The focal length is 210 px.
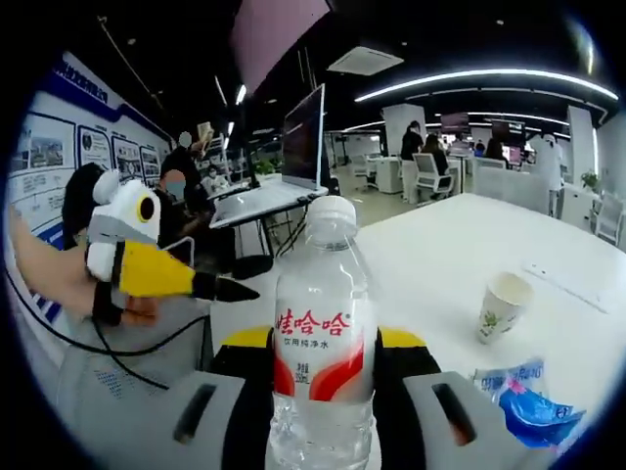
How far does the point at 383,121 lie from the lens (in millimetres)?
4720

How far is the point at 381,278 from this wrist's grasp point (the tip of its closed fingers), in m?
0.27

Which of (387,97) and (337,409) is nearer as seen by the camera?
(337,409)

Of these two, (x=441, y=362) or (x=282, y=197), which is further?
(x=282, y=197)

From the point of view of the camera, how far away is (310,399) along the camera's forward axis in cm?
7.0

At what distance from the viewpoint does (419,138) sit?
9.290 ft

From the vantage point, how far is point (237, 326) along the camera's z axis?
295mm

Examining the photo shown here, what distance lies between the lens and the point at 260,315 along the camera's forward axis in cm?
31.8

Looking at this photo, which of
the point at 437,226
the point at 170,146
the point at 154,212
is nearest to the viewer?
the point at 154,212

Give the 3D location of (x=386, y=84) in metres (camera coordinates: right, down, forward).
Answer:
(1.429, -3.412, 3.479)

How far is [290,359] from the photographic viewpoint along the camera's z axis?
79 millimetres

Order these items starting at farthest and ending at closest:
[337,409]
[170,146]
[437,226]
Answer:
[170,146], [437,226], [337,409]

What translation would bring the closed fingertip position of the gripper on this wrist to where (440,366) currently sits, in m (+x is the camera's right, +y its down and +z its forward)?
(0.131, 0.099, 0.054)

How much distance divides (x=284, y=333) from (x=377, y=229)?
0.54 m

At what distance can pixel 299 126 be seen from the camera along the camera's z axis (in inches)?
19.58

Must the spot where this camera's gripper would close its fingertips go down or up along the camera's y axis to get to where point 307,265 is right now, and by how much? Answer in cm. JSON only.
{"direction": "up", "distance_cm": 4.1}

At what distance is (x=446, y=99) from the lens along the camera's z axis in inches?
135.71

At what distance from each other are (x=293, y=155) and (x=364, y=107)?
5219 mm

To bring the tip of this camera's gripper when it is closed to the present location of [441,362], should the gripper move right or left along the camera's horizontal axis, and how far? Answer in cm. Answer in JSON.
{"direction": "right", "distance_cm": 13.4}

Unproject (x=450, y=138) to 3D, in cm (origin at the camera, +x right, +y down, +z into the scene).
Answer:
(221.0, -172.3, 275.4)

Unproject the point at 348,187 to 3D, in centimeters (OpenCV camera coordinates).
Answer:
(61.1, -118.2, 468.1)

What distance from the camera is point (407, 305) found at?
295mm

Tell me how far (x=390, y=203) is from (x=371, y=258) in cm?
329.1

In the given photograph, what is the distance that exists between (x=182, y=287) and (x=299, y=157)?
45.5 cm

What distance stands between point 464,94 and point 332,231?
5478 mm

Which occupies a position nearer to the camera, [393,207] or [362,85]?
[393,207]

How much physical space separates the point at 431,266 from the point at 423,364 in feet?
1.19
